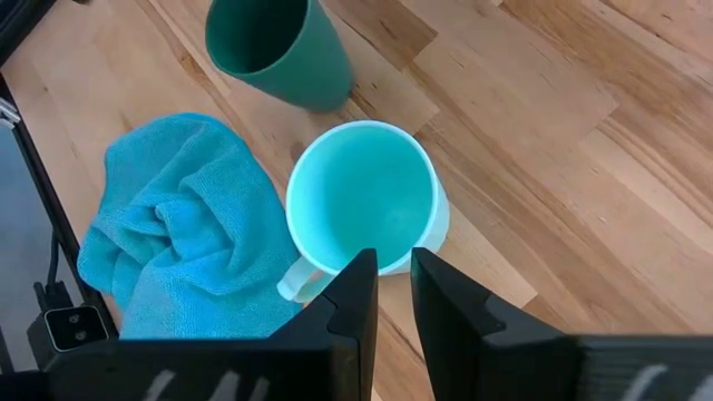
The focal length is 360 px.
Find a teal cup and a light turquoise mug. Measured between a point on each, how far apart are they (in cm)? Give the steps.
Teal cup: at (273, 45), depth ≈ 27.6 cm
Light turquoise mug: at (368, 201), depth ≈ 27.9 cm
Gap in the image plane ≈ 14.0 cm
Depth gap = 27.9 - 27.6 = 0.3 cm
Straight-line distance = √(gap in the image plane² + depth gap²) = √(14.0² + 0.3²) = 14.0 cm
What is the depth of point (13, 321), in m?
0.392
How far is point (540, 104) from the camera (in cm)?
26.2
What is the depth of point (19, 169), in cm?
44.7
